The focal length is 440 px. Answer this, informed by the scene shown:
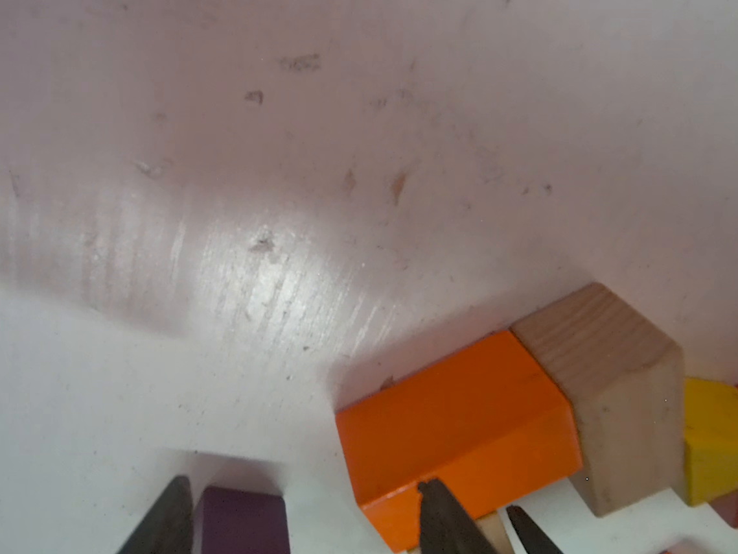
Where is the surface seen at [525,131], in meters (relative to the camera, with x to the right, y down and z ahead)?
(0.035, -0.032, 0.108)

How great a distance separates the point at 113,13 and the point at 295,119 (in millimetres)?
38

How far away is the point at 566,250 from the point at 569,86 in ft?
0.140

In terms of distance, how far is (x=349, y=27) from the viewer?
85mm

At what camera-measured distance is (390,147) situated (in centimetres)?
10.0

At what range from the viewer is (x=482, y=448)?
0.387 ft

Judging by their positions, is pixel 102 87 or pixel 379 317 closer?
pixel 102 87

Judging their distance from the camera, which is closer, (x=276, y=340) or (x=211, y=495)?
(x=276, y=340)

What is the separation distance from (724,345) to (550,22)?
0.442ft

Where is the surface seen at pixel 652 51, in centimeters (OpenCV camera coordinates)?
(6.2, -4.8, 10.8)

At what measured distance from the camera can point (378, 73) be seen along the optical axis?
0.299ft

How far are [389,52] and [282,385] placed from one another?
88mm

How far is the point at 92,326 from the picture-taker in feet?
0.329

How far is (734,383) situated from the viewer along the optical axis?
0.621 ft

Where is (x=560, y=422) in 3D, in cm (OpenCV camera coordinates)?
(4.6, 3.4, 12.0)

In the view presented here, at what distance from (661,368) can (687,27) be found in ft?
0.241

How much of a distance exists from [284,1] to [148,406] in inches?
4.08

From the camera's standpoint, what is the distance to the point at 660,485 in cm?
15.1

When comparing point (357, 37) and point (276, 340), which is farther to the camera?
point (276, 340)

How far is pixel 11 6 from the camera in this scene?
6.5 cm

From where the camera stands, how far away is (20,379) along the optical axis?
10.2 centimetres

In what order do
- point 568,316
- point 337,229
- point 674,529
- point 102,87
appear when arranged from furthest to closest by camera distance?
point 674,529
point 568,316
point 337,229
point 102,87

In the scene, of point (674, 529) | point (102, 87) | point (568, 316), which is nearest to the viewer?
point (102, 87)
